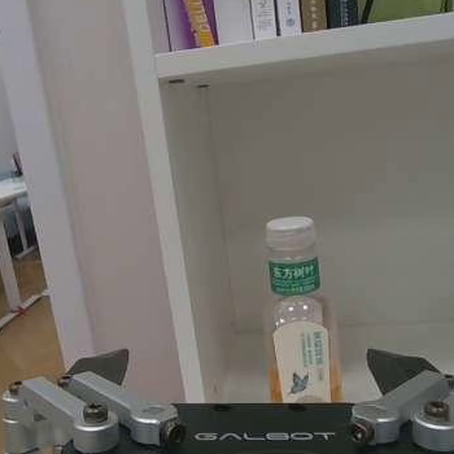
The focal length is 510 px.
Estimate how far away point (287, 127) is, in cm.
62.2
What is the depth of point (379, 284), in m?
0.66
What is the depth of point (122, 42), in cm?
62.3
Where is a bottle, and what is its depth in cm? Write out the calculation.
Pixel: (302, 344)
Endpoints: (265, 312), (331, 308)
Apparent size = √((331 − 265)² + (312 − 308)²) = 66 px
Actual size ≈ 5.4 cm
Depth = focal length × actual size ÷ apparent size = 510 × 5.4 ÷ 66 = 41.7 cm
